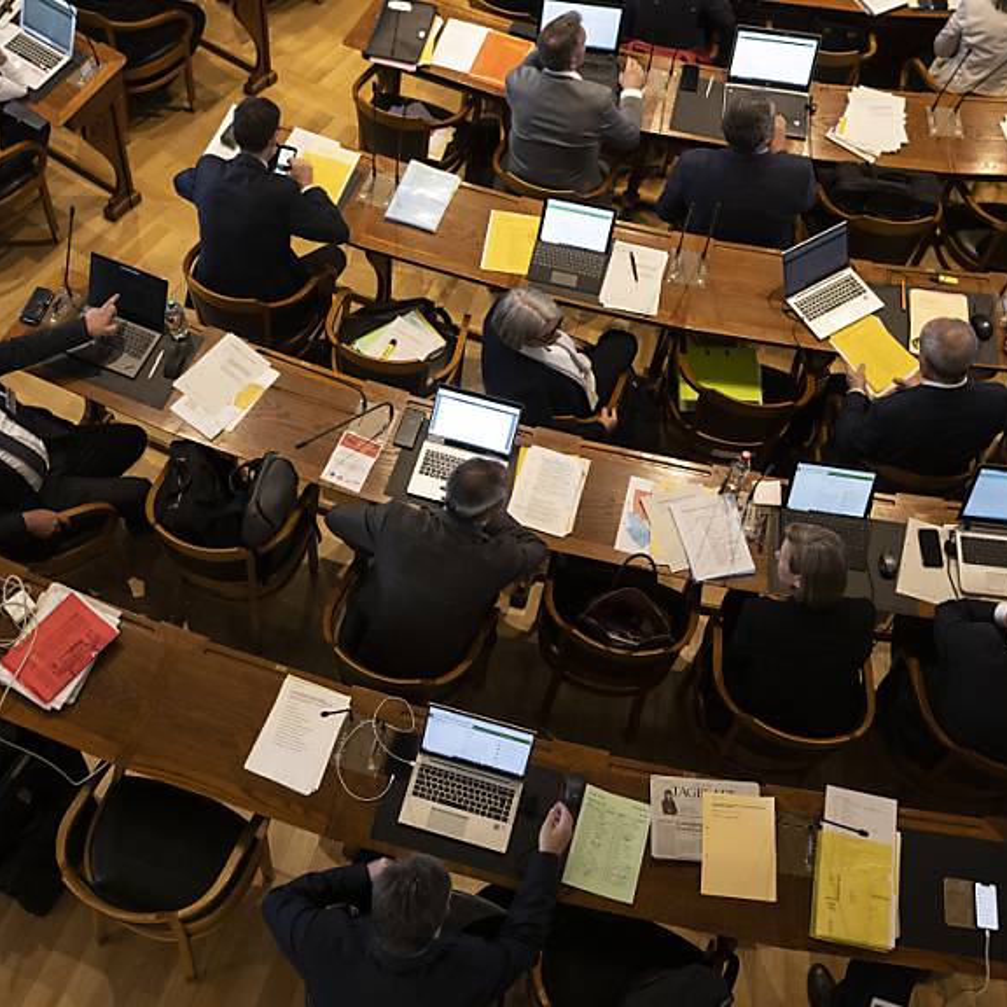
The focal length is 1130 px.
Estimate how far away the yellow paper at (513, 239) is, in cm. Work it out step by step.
Edges: (515, 211), (504, 274)
True size ≈ 29.4 cm
Apparent size = √((515 - 504)² + (274 - 211)²) = 64 px
Distance = focal length × true size / apparent size = 1130 × 29.4 / 64 = 519.1 cm
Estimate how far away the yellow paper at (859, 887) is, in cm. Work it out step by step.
Edges: (854, 833), (854, 947)
True size ≈ 36.2 cm
Apparent size = 947 - 833 = 114 px
Distance = focal length × true size / apparent size = 1130 × 36.2 / 114 = 358.8 cm
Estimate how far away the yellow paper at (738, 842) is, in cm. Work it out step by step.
Edges: (738, 794), (738, 900)
True size ≈ 33.8 cm
Apparent size = 900 - 794 = 106 px
Distance = focal length × true size / apparent size = 1130 × 33.8 / 106 = 360.3 cm
